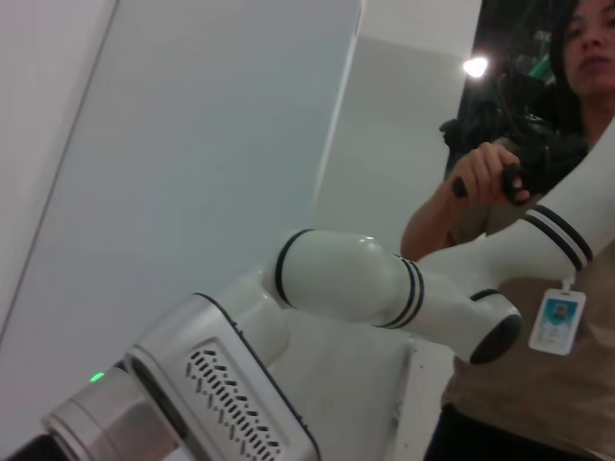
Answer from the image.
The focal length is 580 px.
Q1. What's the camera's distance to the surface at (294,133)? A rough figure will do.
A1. about 91 cm

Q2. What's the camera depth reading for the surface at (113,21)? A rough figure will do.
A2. about 95 cm

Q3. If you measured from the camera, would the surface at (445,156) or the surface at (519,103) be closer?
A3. the surface at (519,103)

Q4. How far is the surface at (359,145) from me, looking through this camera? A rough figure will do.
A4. about 200 cm

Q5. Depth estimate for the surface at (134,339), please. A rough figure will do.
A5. about 84 cm

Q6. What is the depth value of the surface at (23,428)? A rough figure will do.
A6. about 81 cm

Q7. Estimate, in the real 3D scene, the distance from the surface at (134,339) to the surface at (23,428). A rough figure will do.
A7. about 19 cm

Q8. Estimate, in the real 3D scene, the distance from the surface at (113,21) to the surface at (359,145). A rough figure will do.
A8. about 116 cm

